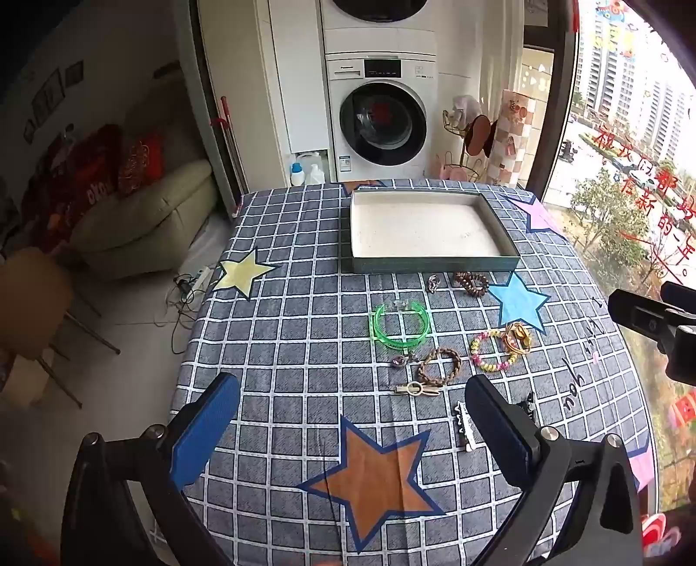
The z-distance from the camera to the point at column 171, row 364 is 94 cm.
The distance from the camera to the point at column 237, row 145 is 105 cm.
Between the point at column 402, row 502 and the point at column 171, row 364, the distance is 109 cm.
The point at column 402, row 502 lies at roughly 23 cm from the camera.
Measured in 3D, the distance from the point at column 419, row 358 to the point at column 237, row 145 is 124 cm.
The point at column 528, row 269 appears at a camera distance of 42 cm.
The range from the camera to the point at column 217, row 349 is 36 cm.
